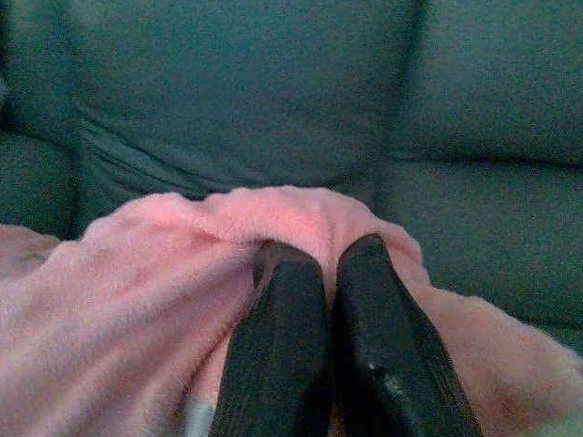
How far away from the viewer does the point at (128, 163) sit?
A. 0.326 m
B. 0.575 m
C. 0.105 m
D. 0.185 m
B
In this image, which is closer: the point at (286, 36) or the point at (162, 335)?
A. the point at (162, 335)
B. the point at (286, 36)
A
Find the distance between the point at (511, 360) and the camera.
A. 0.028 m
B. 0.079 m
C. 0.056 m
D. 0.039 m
B
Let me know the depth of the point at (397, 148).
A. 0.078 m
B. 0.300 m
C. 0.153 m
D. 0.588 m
D
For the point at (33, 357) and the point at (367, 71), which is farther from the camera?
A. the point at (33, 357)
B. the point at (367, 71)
B
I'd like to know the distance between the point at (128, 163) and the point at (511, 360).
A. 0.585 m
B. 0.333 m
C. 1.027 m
A
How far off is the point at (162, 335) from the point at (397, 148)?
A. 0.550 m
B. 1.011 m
A
